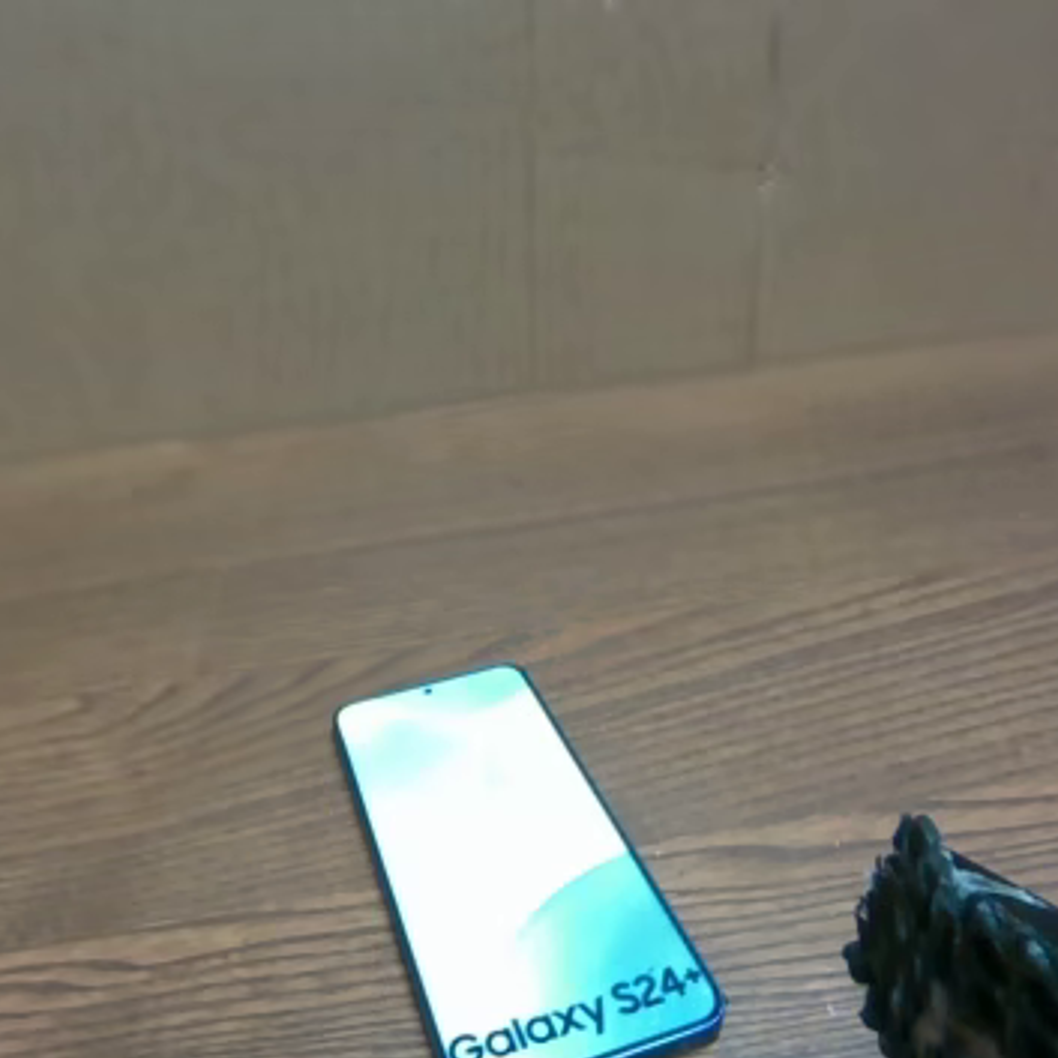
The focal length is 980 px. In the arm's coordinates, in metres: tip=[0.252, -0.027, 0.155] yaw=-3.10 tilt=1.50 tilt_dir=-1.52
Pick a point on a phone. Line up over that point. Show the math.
Phone: pixel (561, 978)
Going straight down, the gripper lands: below the image
Offset right in the image ~ 0.027 m
Offset up in the image ~ 0.100 m
Image right, in the arm's axes = (cos(yaw), sin(yaw)) = (cos(-3.10), sin(-3.10)) = (-0.999, -0.042)
Image up, in the arm's axes = (-sin(yaw), cos(yaw)) = (0.042, -0.999)
Move = offset right * image right + offset up * image up = 0.027 * (-0.999, -0.042) + 0.100 * (0.042, -0.999) = (-0.023, -0.101) m
New position = tip + move = (0.252, -0.027) + (-0.023, -0.101) = (0.229, -0.128) m
Length of the move = sqrt((-0.023)**2 + (-0.101)**2) = 0.104 m
Already lined up (within 0.02 m)? 0.104 >= 0.02, so no
